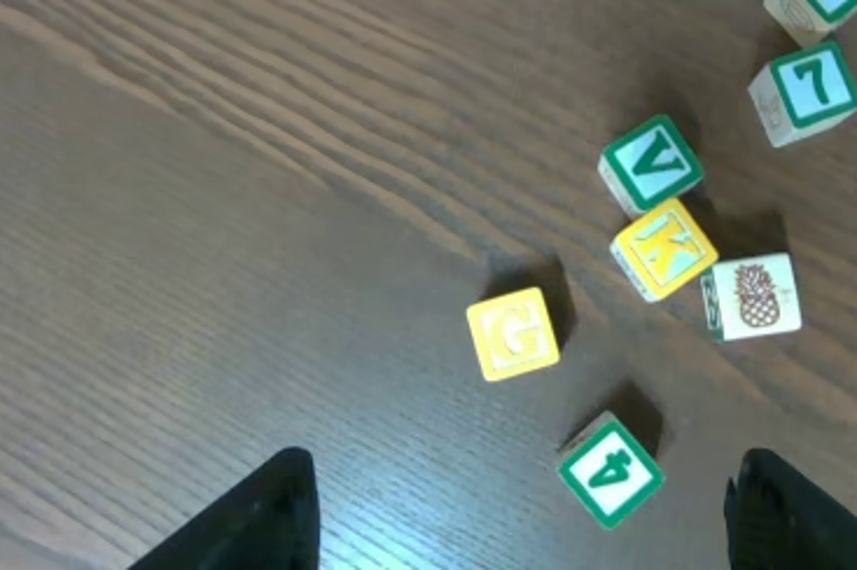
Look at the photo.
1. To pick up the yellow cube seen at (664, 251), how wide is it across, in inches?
About 1.2 in.
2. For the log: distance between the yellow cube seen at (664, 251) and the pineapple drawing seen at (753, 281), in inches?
About 1.4 in.
